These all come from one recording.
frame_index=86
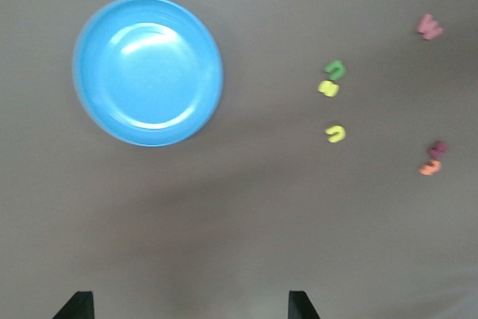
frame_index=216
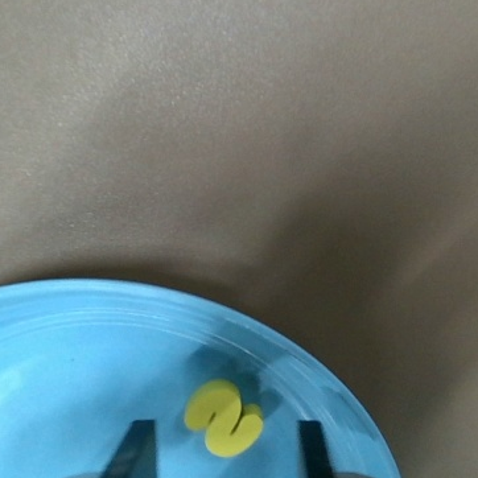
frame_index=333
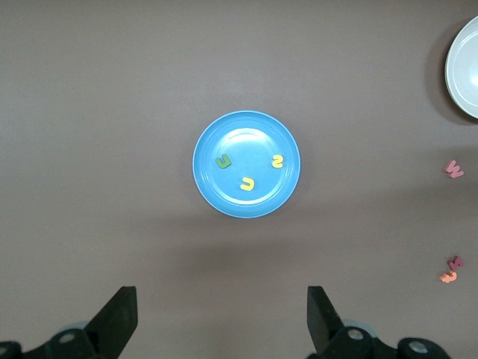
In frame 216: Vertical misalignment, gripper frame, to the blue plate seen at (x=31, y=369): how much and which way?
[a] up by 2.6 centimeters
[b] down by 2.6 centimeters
a

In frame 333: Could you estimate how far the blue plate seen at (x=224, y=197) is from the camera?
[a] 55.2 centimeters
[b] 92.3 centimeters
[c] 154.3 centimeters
a

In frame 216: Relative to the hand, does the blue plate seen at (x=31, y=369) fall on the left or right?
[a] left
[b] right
a

